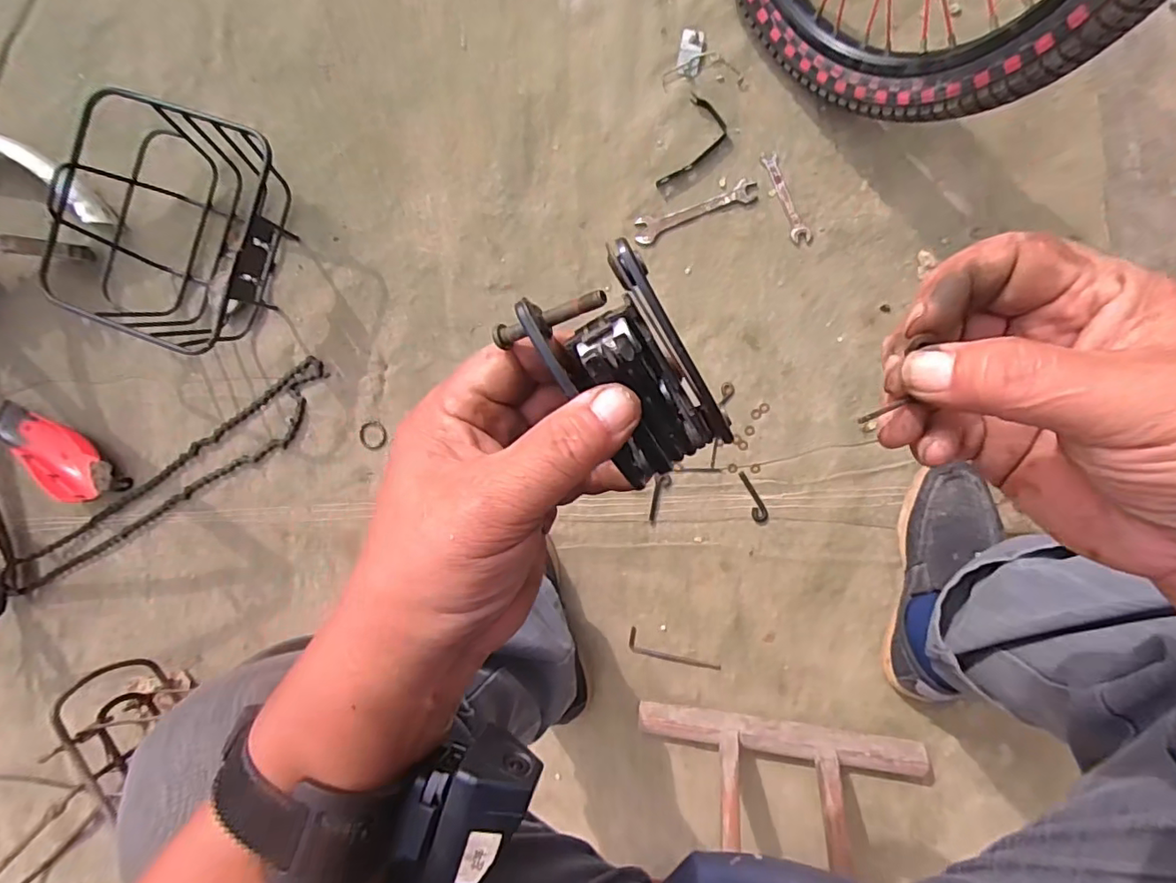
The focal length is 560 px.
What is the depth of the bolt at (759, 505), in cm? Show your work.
Opposite edges: (742, 470), (760, 525)
Actual size across the view ≈ 7.0 cm
Size in pixels = √((760 − 742)² + (525 − 470)²) = 58 px
Distance from the camera = focal length × actual size / size in pixels = 560 × 7.0 / 58 = 67.6 cm
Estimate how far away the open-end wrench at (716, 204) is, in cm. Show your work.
Opposite edges: (633, 235), (758, 189)
Actual size across the view ≈ 16.3 cm
Size in pixels = √((758 − 633)² + (235 − 189)²) = 133 px
Distance from the camera = focal length × actual size / size in pixels = 560 × 16.3 / 133 = 68.6 cm
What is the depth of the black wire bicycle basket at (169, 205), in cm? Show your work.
Opposite edges: (49, 185), (277, 268)
Actual size across the view ≈ 29.6 cm
Size in pixels = √((277 − 49)² + (268 − 185)²) = 243 px
Distance from the camera = focal length × actual size / size in pixels = 560 × 29.6 / 243 = 68.2 cm
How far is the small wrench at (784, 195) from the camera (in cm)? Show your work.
Opposite edges: (764, 155), (806, 245)
Actual size across the view ≈ 11.9 cm
Size in pixels = √((806 − 764)² + (245 − 155)²) = 99 px
Distance from the camera = focal length × actual size / size in pixels = 560 × 11.9 / 99 = 67.3 cm
